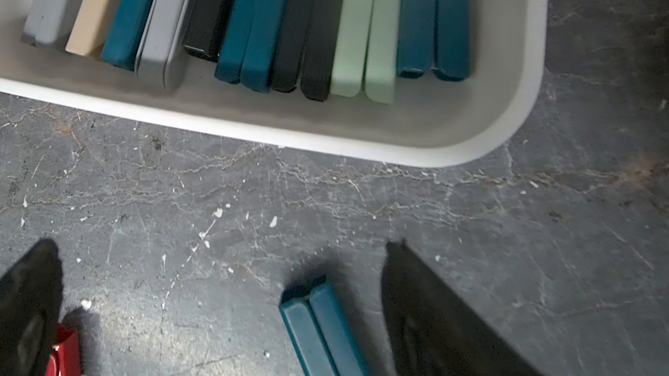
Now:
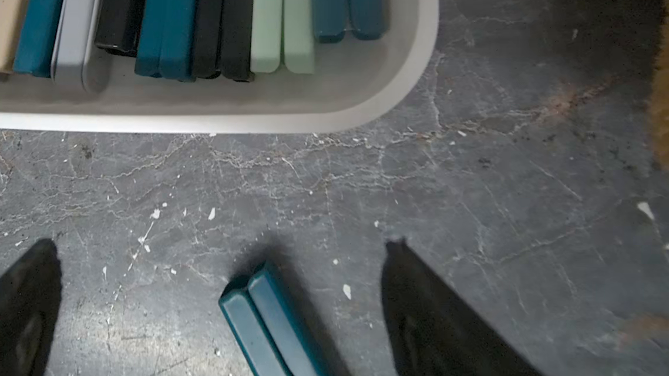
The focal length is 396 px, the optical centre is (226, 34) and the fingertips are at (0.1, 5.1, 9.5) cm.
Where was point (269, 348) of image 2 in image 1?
[326, 359]
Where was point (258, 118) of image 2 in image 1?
[329, 138]
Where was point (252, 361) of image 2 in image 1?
[307, 368]
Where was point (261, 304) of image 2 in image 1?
[321, 316]
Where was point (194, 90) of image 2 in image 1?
[269, 102]
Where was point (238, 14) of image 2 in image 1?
[322, 36]
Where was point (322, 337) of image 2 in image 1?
[373, 357]
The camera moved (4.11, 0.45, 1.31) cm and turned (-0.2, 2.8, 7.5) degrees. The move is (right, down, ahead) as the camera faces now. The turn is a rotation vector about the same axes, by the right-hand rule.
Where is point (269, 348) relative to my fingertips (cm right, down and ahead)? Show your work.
Same point in image 1: (326, 359)
Lens distortion: small
With the camera's turn undone = (326, 359) rotated by (0.2, -2.8, -7.5) degrees = (346, 338)
Parallax in x = 346 − 269 = 77 px
Pixels from centre = 346 − 226 = 120 px
Depth = (focal length × move right − pixels from centre × move ahead) / parallax = (396 × 4.11 − 120 × 1.31) / 77 = (1627.56 − 157.2) / 77 = 1470.36 / 77 = 19.1 cm
Right of the camera ≈ 2.1 cm
Down from the camera ≈ 14.2 cm
Offset = (right, down, depth) − fingertips = (2.1, 14.2, 19.1) − (0.1, 5.1, 9.5) = (2.0, 9.1, 9.6) cm
Would closing now pinch that exact spot? no
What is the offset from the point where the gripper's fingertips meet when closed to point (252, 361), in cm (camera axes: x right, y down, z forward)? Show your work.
Same point in image 1: (307, 368)
Lens distortion: small
With the camera's turn undone = (307, 368) rotated by (0.2, -2.8, -7.5) degrees = (329, 350)
Parallax in x = 329 − 252 = 77 px
Pixels from centre = 329 − 226 = 103 px
Depth = (focal length × move right − pixels from centre × move ahead) / parallax = (396 × 4.11 − 103 × 1.31) / 77 = (1627.56 − 134.93) / 77 = 1492.63 / 77 = 19.4 cm
Right of the camera ≈ 1.3 cm
Down from the camera ≈ 15.0 cm
Offset = (right, down, depth) − fingertips = (1.3, 15.0, 19.4) − (0.1, 5.1, 9.5) = (1.2, 9.9, 9.9) cm
Would closing now pinch that exact spot? no
